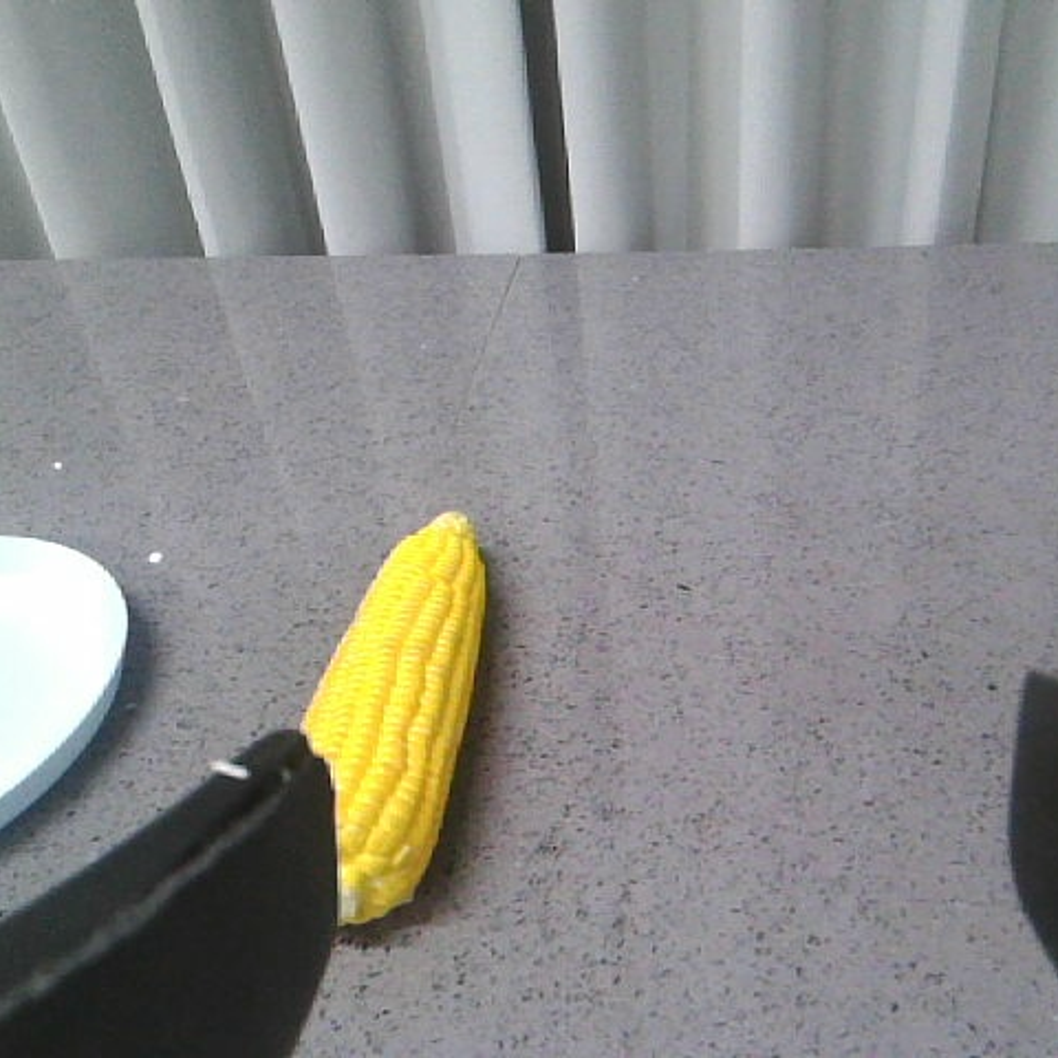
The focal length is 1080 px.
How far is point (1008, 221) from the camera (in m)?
0.75
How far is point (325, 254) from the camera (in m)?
0.80
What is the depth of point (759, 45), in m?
0.67
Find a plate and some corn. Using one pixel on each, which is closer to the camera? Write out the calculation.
Plate: pixel (40, 607), depth ≈ 44.0 cm
Corn: pixel (384, 721), depth ≈ 32.9 cm
Compare the depths: 32.9 < 44.0
Closer: corn
